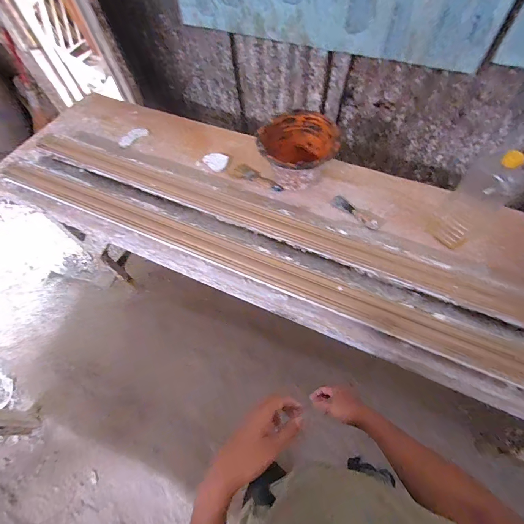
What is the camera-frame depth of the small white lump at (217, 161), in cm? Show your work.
Opposite edges: (201, 161), (229, 161)
Physical size across the line of sight ~ 10.2 cm
Apparent size = 229 - 201 = 28 px
Focal length ~ 290 px
Distance from the camera = focal length * physical size / apparent size = 290 * 10.2 / 28 = 105.6 cm
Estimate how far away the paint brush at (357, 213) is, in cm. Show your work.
Opposite edges: (333, 198), (379, 228)
Physical size across the line of sight ~ 17.7 cm
Apparent size = sqrt((379 - 333)**2 + (228 - 198)**2) = 55 px
Distance from the camera = focal length * physical size / apparent size = 290 * 17.7 / 55 = 93.3 cm
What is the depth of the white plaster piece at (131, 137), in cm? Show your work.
Opposite edges: (119, 145), (147, 129)
Physical size across the line of sight ~ 13.1 cm
Apparent size = sqrt((147 - 119)**2 + (145 - 129)**2) = 32 px
Distance from the camera = focal length * physical size / apparent size = 290 * 13.1 / 32 = 118.7 cm
